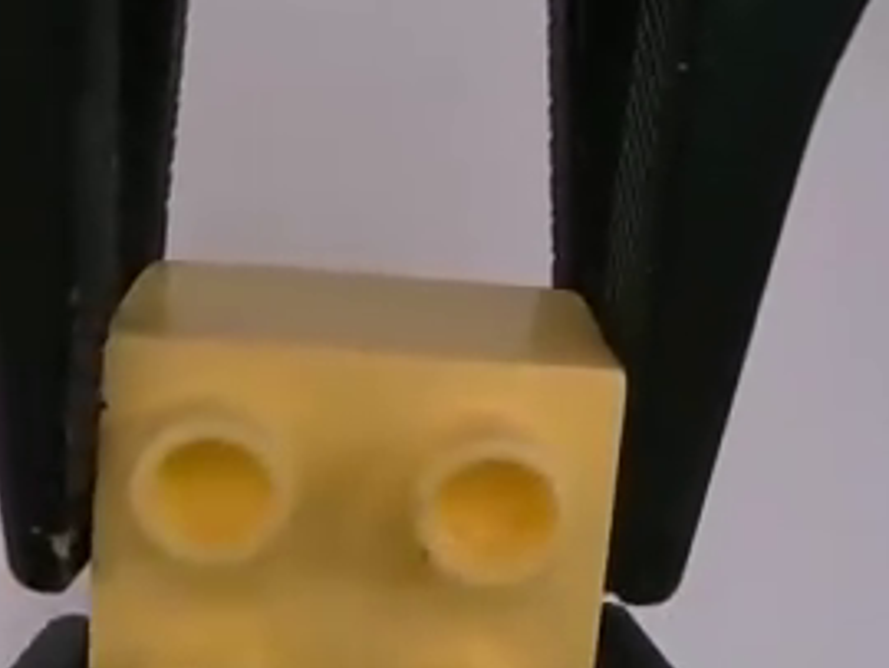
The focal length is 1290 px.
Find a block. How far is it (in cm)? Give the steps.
Location: (357, 587)
Edge pixels: (92, 562), (596, 612)
Size in pixels = √((596 − 92)² + (612 − 562)²) = 506 px
Real size ≈ 3.0 cm
Depth = focal length × real size / size in pixels = 1290 × 3.0 / 506 = 7.6 cm
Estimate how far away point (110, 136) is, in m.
0.072
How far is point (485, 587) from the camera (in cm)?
7.5
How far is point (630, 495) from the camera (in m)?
0.078
